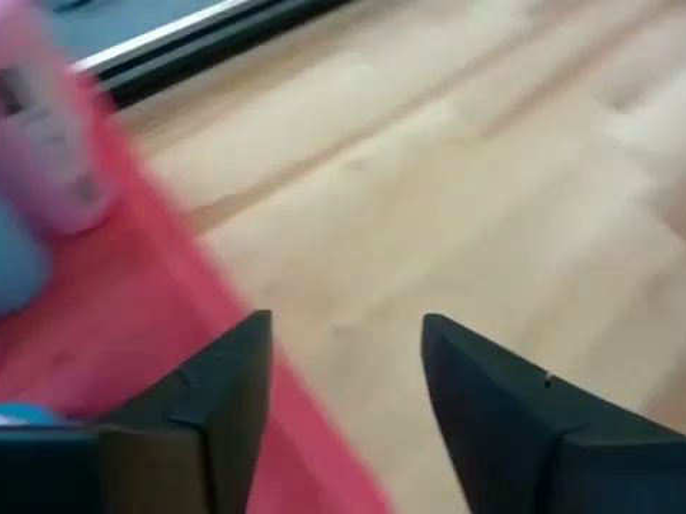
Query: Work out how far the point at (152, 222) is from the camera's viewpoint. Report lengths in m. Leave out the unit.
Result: 0.244
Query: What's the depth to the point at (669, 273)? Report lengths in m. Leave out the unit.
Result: 0.311
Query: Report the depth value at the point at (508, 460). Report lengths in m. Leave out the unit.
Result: 0.070
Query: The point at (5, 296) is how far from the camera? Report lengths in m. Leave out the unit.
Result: 0.196
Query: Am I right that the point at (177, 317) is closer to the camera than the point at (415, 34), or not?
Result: yes
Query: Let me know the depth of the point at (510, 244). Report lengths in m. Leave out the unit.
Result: 0.292
